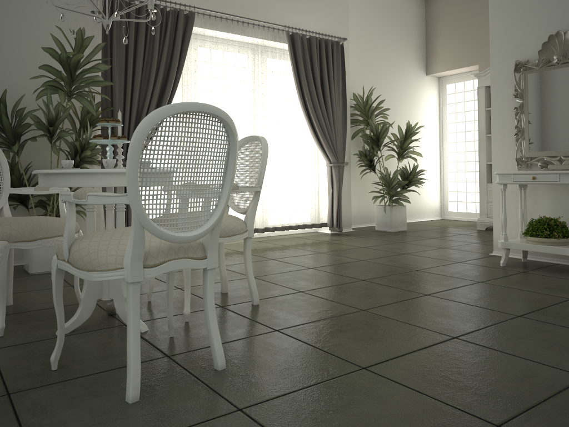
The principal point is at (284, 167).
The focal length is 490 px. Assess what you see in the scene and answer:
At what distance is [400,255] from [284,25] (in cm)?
331

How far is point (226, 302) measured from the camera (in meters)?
3.07

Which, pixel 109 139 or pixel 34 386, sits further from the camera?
pixel 109 139

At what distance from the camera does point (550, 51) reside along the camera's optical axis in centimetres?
433

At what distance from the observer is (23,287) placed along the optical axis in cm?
355

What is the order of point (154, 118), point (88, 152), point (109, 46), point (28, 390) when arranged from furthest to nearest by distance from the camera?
point (109, 46)
point (88, 152)
point (28, 390)
point (154, 118)

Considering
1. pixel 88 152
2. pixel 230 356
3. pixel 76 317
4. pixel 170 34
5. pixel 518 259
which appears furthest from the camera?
pixel 170 34

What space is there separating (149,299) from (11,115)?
7.13ft

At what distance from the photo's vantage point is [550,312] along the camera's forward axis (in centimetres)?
277

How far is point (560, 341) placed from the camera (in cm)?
230

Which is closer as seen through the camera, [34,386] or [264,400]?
[264,400]

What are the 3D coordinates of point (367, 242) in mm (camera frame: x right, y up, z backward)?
(979, -884, -5781)

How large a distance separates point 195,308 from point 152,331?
450mm

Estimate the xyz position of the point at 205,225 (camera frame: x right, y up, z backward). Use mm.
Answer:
(-308, -229, -1924)

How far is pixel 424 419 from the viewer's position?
1.58m

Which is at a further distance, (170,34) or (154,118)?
(170,34)

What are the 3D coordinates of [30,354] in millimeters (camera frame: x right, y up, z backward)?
(-1134, -839, -2192)

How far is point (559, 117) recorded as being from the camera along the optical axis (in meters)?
4.23

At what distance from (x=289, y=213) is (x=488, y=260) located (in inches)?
99.6

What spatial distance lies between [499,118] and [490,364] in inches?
128

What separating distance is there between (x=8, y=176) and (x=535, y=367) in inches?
121

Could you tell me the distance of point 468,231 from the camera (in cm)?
680

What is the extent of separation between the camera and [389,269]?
4.09 m
